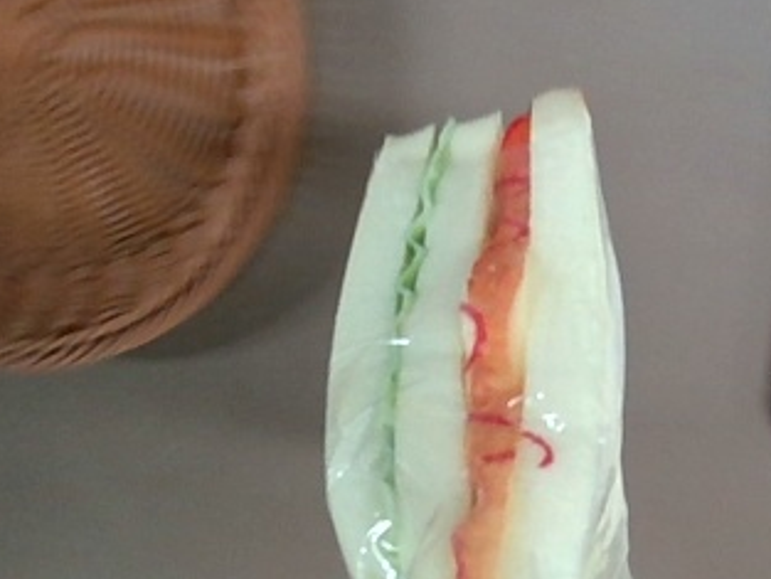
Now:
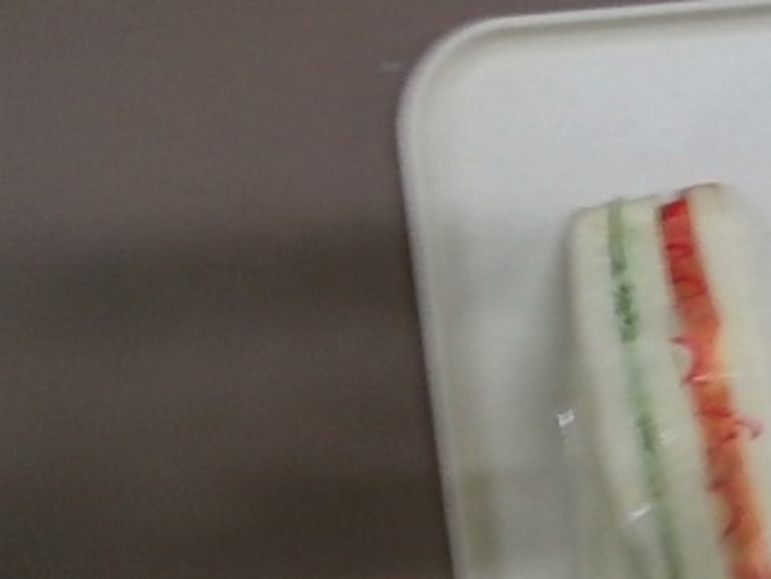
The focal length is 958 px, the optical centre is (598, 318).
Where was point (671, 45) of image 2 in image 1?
out of view
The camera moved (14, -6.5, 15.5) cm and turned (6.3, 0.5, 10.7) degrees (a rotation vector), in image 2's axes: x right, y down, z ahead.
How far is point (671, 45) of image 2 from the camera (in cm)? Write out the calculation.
Same point in image 1: out of view, so can't triangulate
Depth by eye ≈ 29.8 cm
